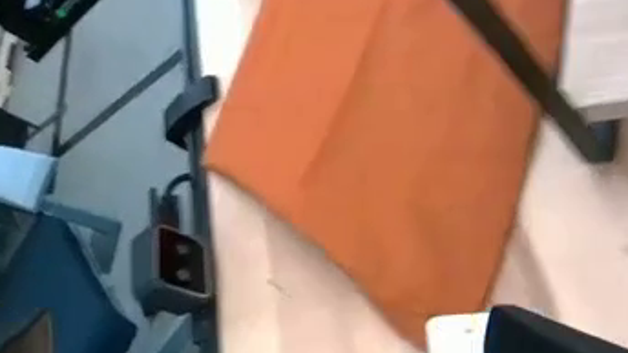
Which one is more in the foreground, the spot at pixel (x=422, y=44) or the spot at pixel (x=433, y=222)? Tell me briefly.

The spot at pixel (x=433, y=222).

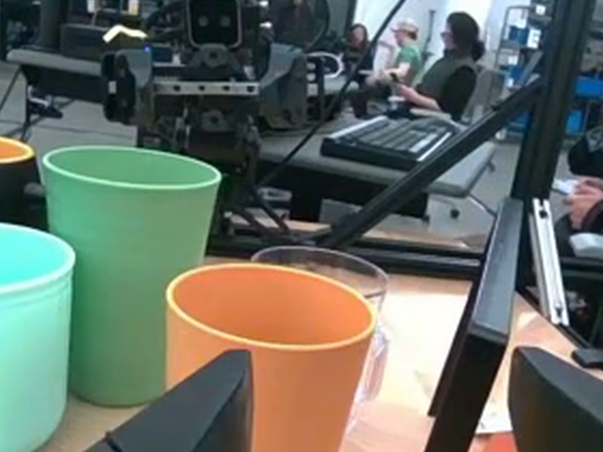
Which one is more in the foreground, the spot at pixel (x=434, y=129) or the spot at pixel (x=346, y=403)? Tell me briefly.

The spot at pixel (x=346, y=403).

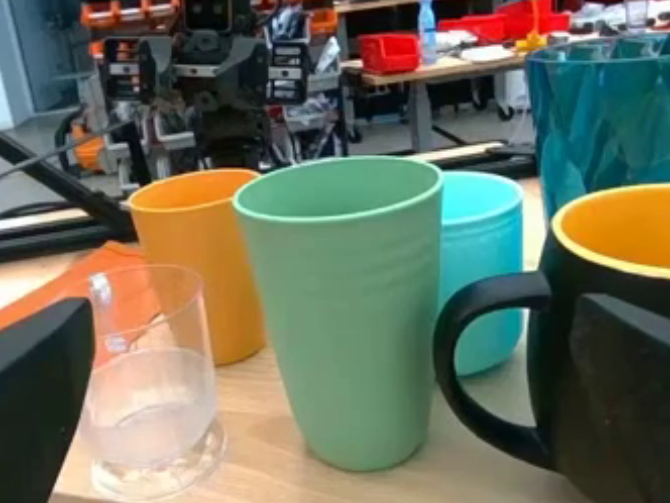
Which one is more in the foreground, the spot at pixel (x=39, y=112) or the spot at pixel (x=269, y=433)? Tell me briefly.

The spot at pixel (x=269, y=433).

